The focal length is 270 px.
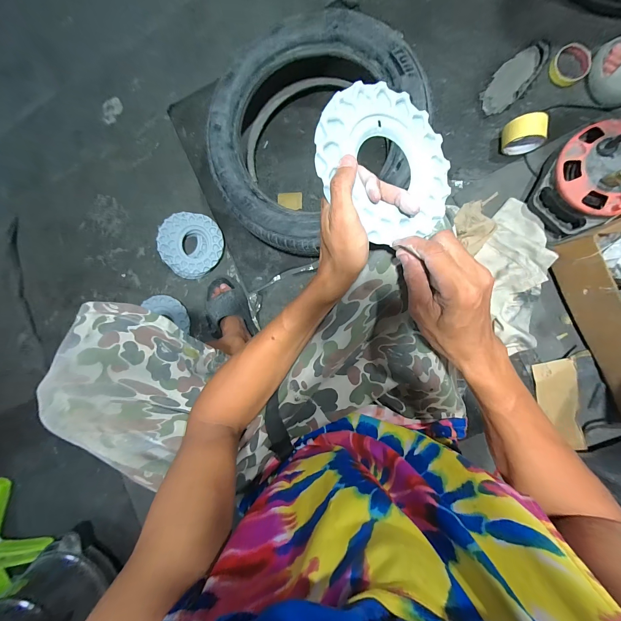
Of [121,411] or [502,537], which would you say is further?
[121,411]

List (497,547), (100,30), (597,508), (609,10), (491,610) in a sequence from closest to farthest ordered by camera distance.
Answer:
(491,610)
(497,547)
(597,508)
(609,10)
(100,30)

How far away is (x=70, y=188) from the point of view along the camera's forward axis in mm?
879

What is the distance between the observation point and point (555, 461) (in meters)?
0.276

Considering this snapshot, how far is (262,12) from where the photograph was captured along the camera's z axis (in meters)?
0.857

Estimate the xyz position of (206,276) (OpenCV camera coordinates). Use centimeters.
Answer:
(-30.6, -10.1, 80.6)

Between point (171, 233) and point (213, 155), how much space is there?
0.269 meters

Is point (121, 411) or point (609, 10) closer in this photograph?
point (121, 411)

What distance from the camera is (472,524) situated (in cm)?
22.9

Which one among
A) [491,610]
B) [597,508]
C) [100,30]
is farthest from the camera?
[100,30]

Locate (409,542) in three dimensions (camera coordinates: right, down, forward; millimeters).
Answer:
(65, 153, 180)

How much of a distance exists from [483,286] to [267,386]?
0.824ft

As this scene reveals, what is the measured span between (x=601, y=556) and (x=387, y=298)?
0.280 m

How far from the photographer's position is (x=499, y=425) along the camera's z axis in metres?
0.292

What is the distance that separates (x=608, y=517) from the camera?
25.7 cm

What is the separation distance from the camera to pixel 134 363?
0.353 meters

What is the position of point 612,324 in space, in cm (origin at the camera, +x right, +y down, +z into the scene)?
(64.8, 3.1, 58.5)

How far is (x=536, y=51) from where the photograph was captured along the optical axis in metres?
0.679

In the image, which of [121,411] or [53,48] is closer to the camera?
[121,411]

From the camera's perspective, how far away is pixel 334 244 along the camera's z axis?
0.850 feet

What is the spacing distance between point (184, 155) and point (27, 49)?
572 millimetres

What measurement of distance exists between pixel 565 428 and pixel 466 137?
78.6 centimetres

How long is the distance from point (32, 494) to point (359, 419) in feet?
4.505
